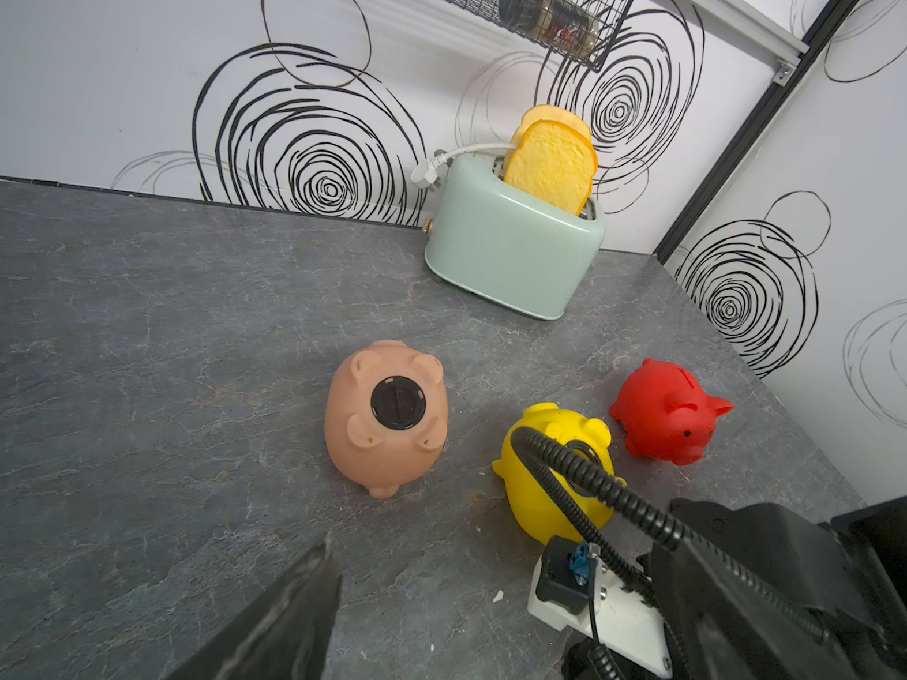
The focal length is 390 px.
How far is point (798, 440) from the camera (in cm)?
65.0
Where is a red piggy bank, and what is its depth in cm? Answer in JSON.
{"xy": [667, 412], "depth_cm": 44.1}
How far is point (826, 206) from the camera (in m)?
0.69
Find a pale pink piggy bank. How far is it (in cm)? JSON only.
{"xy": [386, 397], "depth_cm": 31.2}
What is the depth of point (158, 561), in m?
0.27
